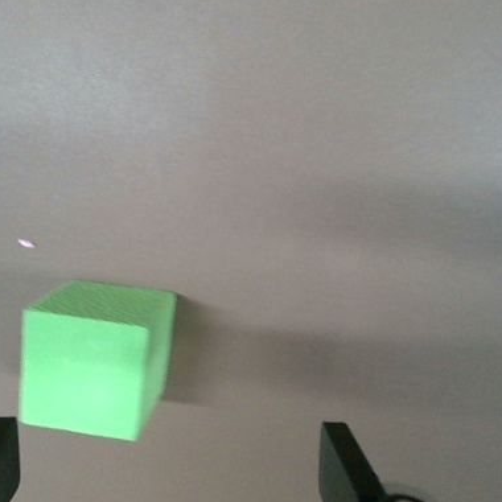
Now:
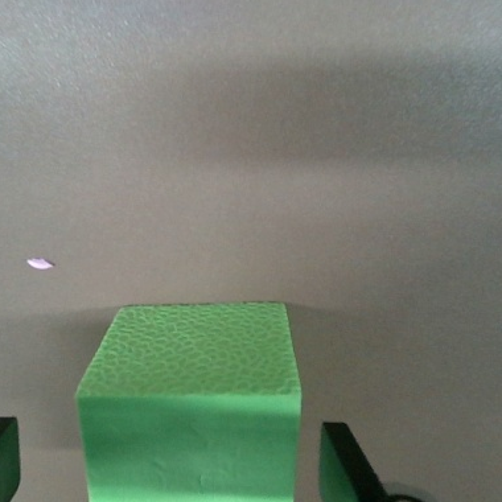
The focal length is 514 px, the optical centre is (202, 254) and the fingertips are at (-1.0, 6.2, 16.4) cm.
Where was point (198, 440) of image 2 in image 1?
[89, 349]
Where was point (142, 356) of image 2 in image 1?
[71, 300]
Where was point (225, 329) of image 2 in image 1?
[129, 298]
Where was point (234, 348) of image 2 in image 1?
[128, 306]
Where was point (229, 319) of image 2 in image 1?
[135, 294]
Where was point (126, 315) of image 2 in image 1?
[72, 283]
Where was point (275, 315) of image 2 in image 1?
[165, 297]
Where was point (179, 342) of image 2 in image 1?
[97, 300]
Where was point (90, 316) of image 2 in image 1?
[52, 282]
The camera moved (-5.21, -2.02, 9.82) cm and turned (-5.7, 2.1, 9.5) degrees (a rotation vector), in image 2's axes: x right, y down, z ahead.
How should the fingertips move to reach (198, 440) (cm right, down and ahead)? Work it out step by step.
Same point in image 1: (89, 349)
Lens distortion: small
With the camera's turn undone = (89, 349) rotated by (5.7, -2.1, -9.5) degrees = (84, 316)
Parallax in y = 316 - 440 = -124 px
Pixels from centre = 316 - 254 = 62 px
Depth = (focal length * move down - pixels from centre * move ahead) / parallax = (514 * (-2.02) - 62 * 9.82) / (-124) = (-1038.28 - 608.84) / (-124) = -1647.12 / (-124) = 13.3 cm
Right of the camera = (x - centre x) * depth / focal length = (198 - 202) * 13.3 / 514 = -0.1 cm
Down from the camera = (y - centre y) * depth / focal length = (440 - 254) * 13.3 / 514 = 4.8 cm
From the fingertips = (right, down, depth) - fingertips = (-0.1, 4.8, 13.3) - (-1.0, 6.2, 16.4) = (0.9, -1.4, -3.1) cm
Between the fingers? maybe
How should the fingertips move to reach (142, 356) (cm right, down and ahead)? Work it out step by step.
Same point in image 1: (71, 300)
Lens distortion: small
With the camera's turn undone = (71, 300) rotated by (5.7, -2.1, -9.5) degrees = (57, 272)
Parallax in x = 57 - 142 = -85 px
Pixels from centre = 57 - 202 = -145 px
Depth = (focal length * move right - pixels from centre * move ahead) / parallax = (514 * (-5.21) - (-145) * 9.82) / (-85) = (-2677.94 - (-1423.9)) / (-85) = -1254.04 / (-85) = 14.8 cm
Right of the camera = (x - centre x) * depth / focal length = (142 - 202) * 14.8 / 514 = -1.7 cm
Down from the camera = (y - centre y) * depth / focal length = (356 - 254) * 14.8 / 514 = 2.9 cm
From the fingertips = (right, down, depth) - fingertips = (-1.7, 2.9, 14.8) - (-1.0, 6.2, 16.4) = (-0.7, -3.3, -1.6) cm
Between the fingers? no
